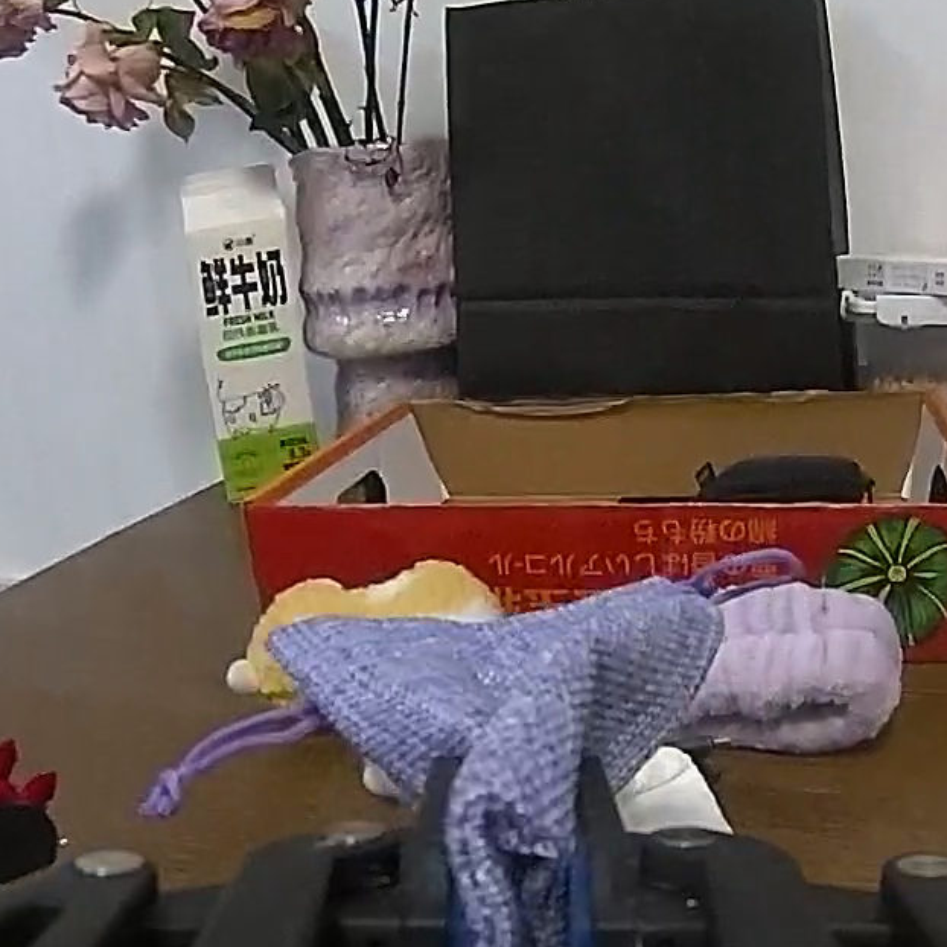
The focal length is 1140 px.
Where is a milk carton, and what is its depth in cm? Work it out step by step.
Position in the image: (236, 218)
Opposite edges: (201, 339), (301, 326)
Size in the image = √((301 - 201)² + (339 - 326)²) = 101 px
Actual size ≈ 7.0 cm
Distance = focal length × actual size / size in the image = 1140 × 7.0 / 101 = 79.0 cm
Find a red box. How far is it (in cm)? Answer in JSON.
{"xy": [567, 452], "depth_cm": 69.9}
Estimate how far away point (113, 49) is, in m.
0.67
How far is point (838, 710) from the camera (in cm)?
37.8
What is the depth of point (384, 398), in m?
0.79
